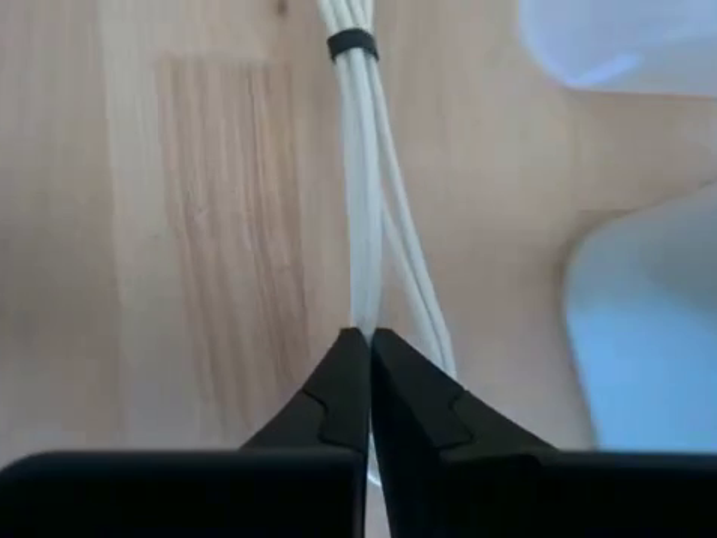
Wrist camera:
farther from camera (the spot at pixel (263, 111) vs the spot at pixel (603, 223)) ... the spot at pixel (603, 223)
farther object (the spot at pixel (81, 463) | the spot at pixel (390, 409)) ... the spot at pixel (390, 409)
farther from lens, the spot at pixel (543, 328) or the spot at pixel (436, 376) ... the spot at pixel (543, 328)
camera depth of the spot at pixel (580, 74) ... 162 millimeters
